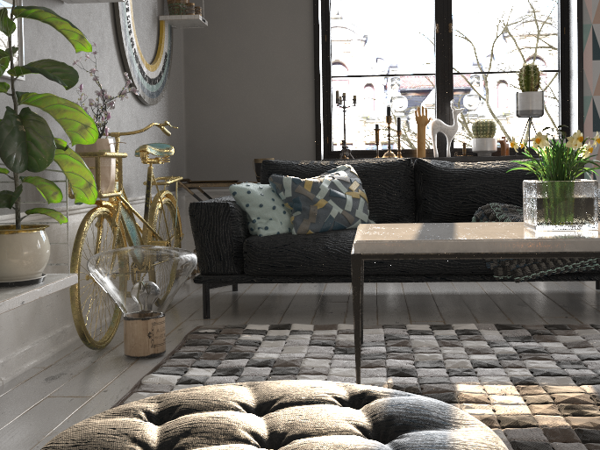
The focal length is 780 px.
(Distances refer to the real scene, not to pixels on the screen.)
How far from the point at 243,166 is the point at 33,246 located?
3.12m

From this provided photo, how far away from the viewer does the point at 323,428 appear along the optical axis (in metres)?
1.22

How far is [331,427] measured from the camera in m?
1.23

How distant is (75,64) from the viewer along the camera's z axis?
3.18 m

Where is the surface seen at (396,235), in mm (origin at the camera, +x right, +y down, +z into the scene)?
(328, 35, 2648)

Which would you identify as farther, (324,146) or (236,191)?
(324,146)

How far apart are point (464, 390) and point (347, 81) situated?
34.2 metres

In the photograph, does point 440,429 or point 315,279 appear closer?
point 440,429

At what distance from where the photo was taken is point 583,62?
17.1 feet

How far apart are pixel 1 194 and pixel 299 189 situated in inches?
72.5

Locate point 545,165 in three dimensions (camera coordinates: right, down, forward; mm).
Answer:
(894, -218, 2806)

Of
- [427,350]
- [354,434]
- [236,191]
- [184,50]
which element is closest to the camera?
[354,434]

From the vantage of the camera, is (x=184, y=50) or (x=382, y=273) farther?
(x=184, y=50)

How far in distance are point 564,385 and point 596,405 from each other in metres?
0.22

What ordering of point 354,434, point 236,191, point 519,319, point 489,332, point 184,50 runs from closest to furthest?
point 354,434 → point 489,332 → point 519,319 → point 236,191 → point 184,50

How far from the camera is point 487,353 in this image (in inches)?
119

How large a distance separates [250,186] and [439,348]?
55.5 inches

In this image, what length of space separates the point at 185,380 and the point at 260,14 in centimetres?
335

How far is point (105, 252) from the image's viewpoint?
3.10 m

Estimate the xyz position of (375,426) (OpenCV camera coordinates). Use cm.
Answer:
(12, 32, 125)

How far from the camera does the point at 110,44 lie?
3968mm

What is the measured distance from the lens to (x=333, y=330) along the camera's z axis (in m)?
3.47

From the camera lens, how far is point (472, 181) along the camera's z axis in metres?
4.22
